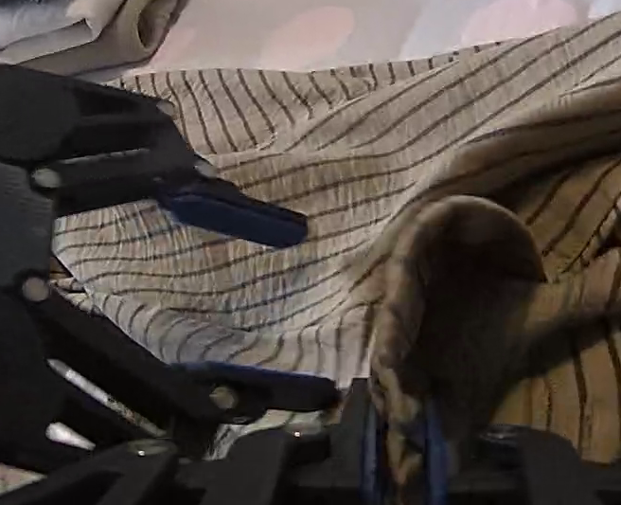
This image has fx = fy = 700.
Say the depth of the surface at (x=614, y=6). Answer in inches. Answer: The distance between the lens and the surface at (x=614, y=6) is 14.2 inches.
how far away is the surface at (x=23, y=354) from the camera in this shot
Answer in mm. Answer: The camera is separated from the surface at (x=23, y=354) by 176 millimetres.
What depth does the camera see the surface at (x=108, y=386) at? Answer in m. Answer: Looking through the camera, the surface at (x=108, y=386) is about 0.191 metres away.
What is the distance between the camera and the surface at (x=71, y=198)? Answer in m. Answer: The camera is separated from the surface at (x=71, y=198) by 0.217 metres.
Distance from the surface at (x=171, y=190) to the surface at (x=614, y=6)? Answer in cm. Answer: The estimated distance from the surface at (x=171, y=190) to the surface at (x=614, y=6) is 28.1 centimetres.
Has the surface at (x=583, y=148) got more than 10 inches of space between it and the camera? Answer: No
